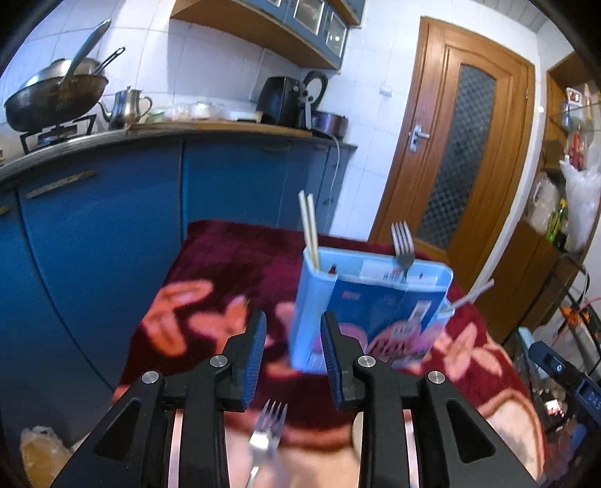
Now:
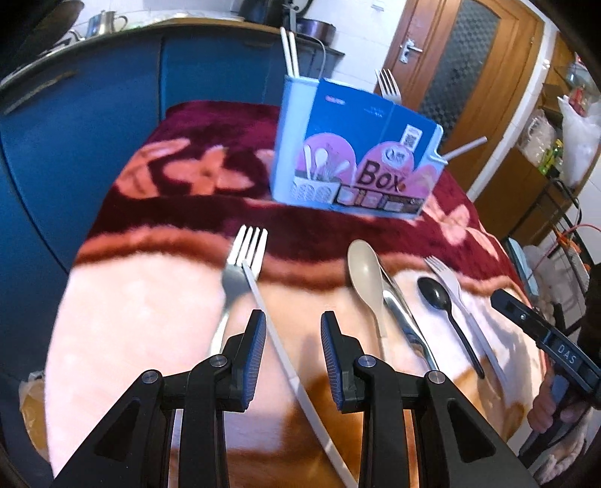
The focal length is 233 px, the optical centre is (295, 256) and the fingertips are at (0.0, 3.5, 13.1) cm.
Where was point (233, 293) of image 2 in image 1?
[259, 457]
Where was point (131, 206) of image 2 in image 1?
[162, 360]
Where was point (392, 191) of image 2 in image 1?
[399, 354]
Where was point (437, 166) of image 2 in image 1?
[444, 321]
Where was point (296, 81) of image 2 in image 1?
[316, 278]
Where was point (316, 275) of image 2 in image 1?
[326, 440]
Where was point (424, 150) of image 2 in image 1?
[432, 314]
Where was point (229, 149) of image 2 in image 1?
[250, 303]
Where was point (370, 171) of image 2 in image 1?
[380, 346]
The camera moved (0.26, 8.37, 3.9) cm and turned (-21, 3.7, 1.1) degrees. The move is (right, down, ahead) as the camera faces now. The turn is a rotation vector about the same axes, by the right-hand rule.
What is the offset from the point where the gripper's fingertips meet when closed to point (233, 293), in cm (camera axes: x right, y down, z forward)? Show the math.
Same point in image 1: (259, 457)
Lens distortion: too large to triangulate
Depth ≈ 14.8 cm
Right of the camera ≈ -4.1 cm
Down from the camera ≈ 2.4 cm
Offset = (right, down, depth) − fingertips = (-4.1, 2.4, 14.8) − (0.0, 3.5, 13.1) = (-4.1, -1.1, 1.7) cm
Between the fingers? no
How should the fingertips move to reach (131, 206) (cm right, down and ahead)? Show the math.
Same point in image 1: (162, 360)
Lens distortion: too large to triangulate
Depth ≈ 17.5 cm
Right of the camera ≈ -15.4 cm
Down from the camera ≈ -4.8 cm
Offset = (right, down, depth) − fingertips = (-15.4, -4.8, 17.5) − (0.0, 3.5, 13.1) = (-15.4, -8.3, 4.4) cm
Between the fingers? no
